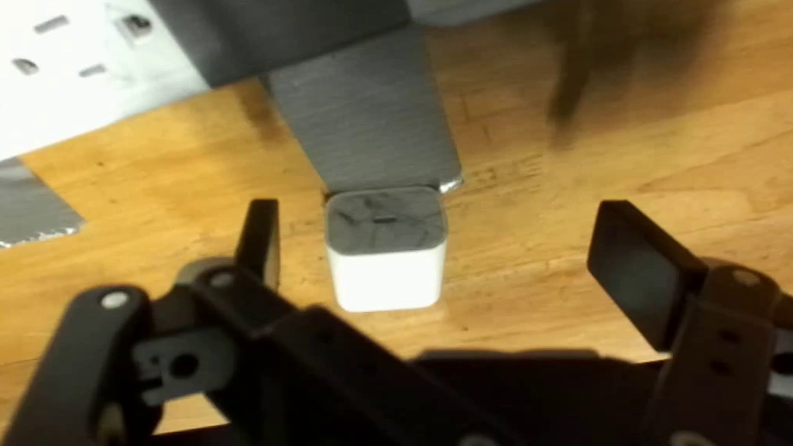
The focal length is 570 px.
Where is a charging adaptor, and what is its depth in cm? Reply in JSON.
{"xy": [386, 255], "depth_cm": 19.0}
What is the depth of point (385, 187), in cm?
20.6
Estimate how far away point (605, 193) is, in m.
0.214
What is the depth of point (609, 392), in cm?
8.5
